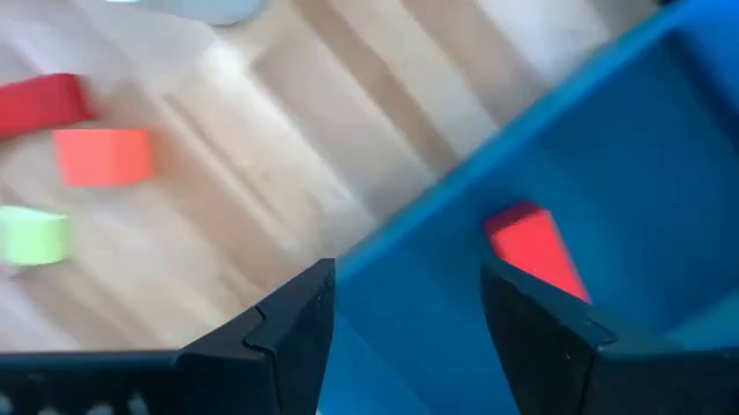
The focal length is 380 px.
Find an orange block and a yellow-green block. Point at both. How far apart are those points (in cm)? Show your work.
Orange block: at (104, 156), depth ≈ 19.3 cm
Yellow-green block: at (37, 246), depth ≈ 22.6 cm
Gap across the image ≈ 8.2 cm
Depth gap = 22.6 - 19.3 = 3.3 cm
Distance = √(gap across the image² + depth gap²) = √(8.2² + 3.3²) = 8.8 cm
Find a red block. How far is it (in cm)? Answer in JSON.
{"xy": [42, 102], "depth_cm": 20.5}
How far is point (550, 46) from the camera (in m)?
0.20
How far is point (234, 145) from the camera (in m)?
0.22
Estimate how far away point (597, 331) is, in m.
0.06
